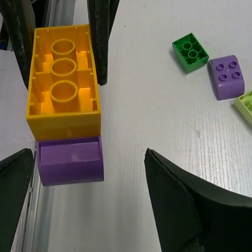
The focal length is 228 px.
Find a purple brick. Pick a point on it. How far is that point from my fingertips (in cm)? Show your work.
Where the fingertips would meet: pixel (88, 154), depth ≈ 14.9 cm
Purple brick: pixel (70, 161), depth ≈ 10.7 cm
Ahead = object depth - fingertip depth = 10.7 - 14.9 = -4.2 cm
Right of the fingertips ≈ -0.7 cm
Down from the fingertips ≈ -0.2 cm
Distance = sqrt(ahead^2 + right^2 + down^2) = sqrt((-4.2)^2 + (-0.7)^2 + (-0.2)^2) = 4.3 cm
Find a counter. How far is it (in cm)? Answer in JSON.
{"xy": [144, 120], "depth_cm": 33.8}
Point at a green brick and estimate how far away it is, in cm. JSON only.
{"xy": [190, 52], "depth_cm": 32.4}
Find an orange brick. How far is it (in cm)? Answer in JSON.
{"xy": [63, 80], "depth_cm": 11.0}
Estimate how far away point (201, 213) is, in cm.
6.9
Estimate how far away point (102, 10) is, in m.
0.111
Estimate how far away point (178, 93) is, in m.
0.335
